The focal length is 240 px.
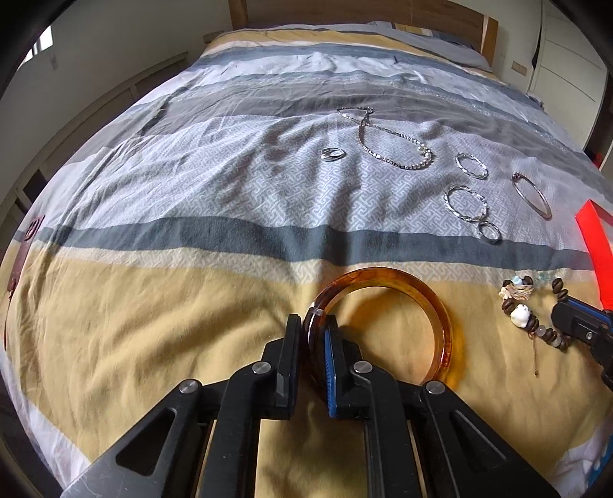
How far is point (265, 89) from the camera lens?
12.17 inches

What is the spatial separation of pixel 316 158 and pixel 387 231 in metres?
0.092

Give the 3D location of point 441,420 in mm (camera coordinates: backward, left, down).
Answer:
(-49, -38, 46)

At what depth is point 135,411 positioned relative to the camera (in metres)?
0.085

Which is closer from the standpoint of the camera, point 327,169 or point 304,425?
point 304,425

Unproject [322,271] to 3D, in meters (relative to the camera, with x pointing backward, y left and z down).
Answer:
(-0.129, -0.006, 0.006)

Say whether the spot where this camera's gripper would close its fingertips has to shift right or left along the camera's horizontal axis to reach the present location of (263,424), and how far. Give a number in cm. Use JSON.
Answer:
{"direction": "left", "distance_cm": 2.2}

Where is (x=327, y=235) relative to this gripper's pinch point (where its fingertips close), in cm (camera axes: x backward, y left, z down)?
(-1.1, -1.0, -5.0)

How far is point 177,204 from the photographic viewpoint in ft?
0.531

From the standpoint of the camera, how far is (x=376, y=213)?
15.4cm

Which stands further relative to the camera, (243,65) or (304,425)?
(243,65)

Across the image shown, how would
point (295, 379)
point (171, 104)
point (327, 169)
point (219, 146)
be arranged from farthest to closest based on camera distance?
point (171, 104), point (219, 146), point (327, 169), point (295, 379)

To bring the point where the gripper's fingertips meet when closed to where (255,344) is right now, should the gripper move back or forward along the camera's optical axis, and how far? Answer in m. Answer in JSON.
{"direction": "back", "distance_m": 0.022}

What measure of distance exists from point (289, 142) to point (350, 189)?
0.086 m

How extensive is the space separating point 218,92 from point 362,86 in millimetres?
258

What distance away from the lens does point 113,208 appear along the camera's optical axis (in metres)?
0.171

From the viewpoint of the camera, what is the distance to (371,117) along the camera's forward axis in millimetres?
236

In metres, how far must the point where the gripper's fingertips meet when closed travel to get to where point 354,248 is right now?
0.050

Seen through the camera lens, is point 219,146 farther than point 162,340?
Yes

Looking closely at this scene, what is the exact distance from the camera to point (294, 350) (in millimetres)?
90

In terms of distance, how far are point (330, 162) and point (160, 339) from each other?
17.8 cm

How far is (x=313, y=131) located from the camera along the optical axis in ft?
0.703

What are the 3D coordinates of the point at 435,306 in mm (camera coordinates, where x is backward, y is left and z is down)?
(-111, -65, 24)

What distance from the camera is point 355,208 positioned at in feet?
0.512

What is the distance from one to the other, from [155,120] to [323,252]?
41.0 cm

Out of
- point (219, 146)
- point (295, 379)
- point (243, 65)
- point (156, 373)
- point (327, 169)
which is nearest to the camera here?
point (295, 379)

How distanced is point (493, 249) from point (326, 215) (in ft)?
0.414
